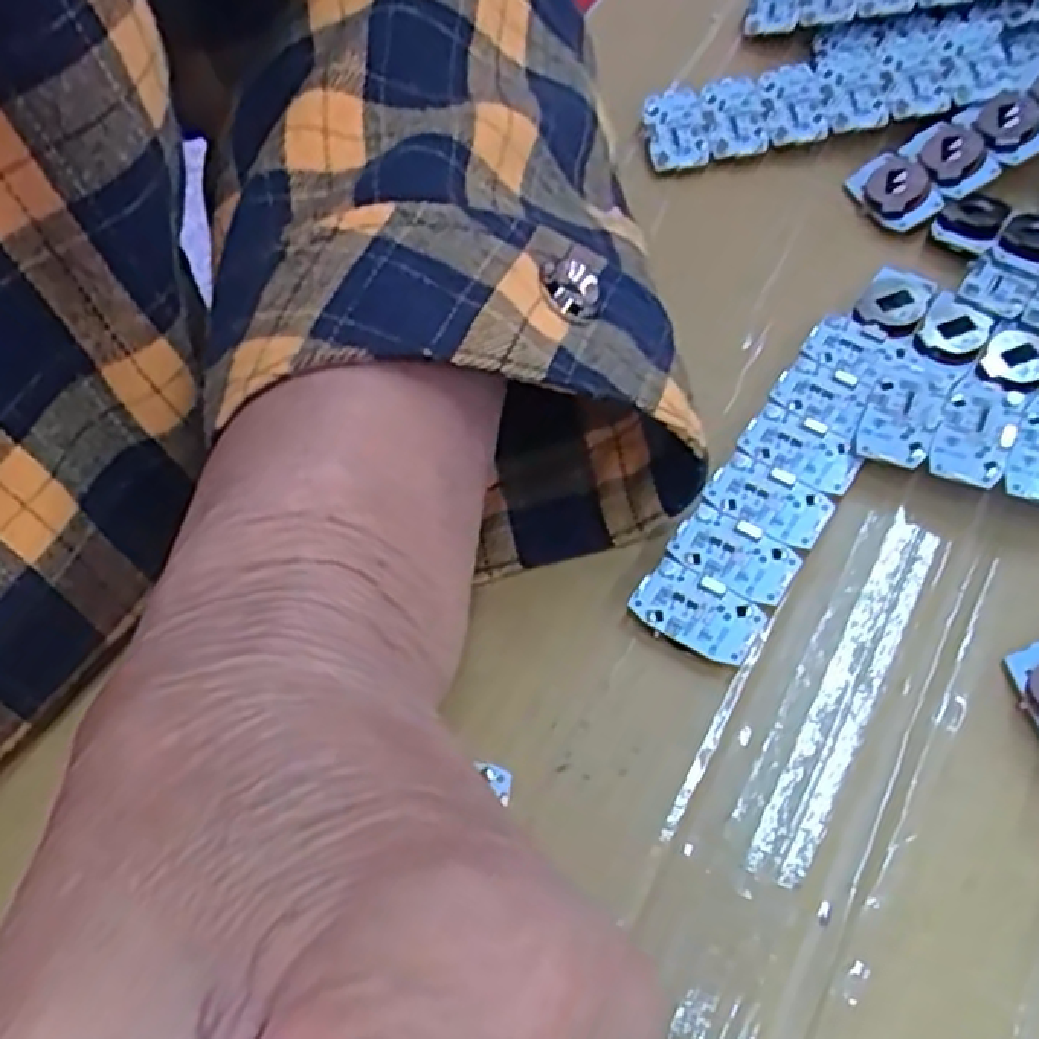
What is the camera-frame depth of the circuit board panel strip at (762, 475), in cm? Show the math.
Edges: (867, 328), (673, 644)
Real size parallel to the image plane ≈ 9.3 cm
Size in pixels = sqrt((867 - 673)^2 + (644 - 328)^2) = 371 px
Focal length ≈ 940 px
Distance from the camera = focal length * real size / size in pixels = 940 * 9.3 / 371 = 23.6 cm
